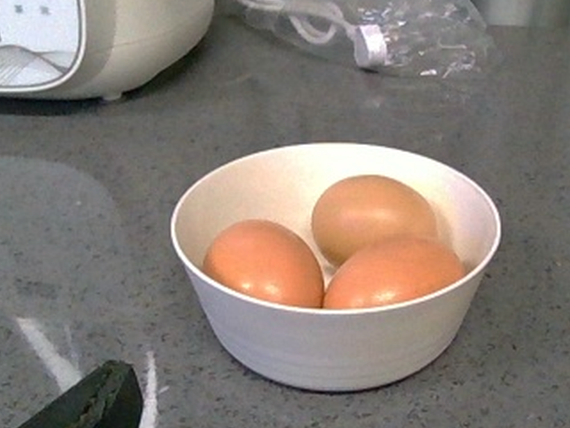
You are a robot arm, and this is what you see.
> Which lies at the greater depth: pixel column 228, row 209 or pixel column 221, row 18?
pixel column 221, row 18
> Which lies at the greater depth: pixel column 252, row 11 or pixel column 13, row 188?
pixel column 252, row 11
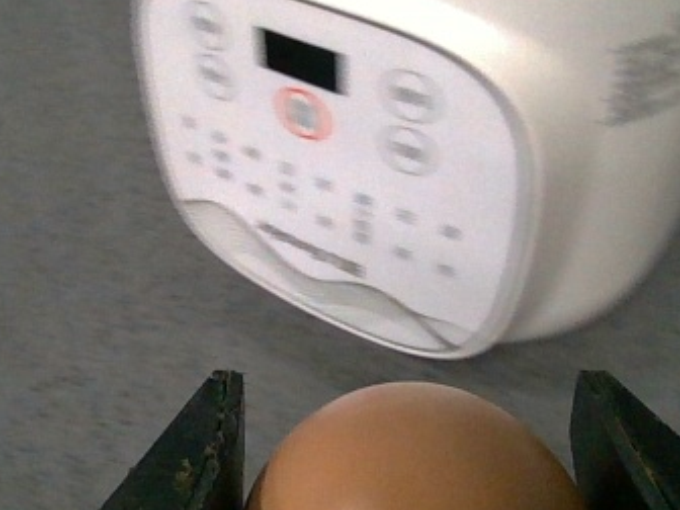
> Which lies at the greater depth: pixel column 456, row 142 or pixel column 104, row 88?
pixel column 104, row 88
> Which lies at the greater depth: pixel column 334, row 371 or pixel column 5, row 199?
pixel column 5, row 199
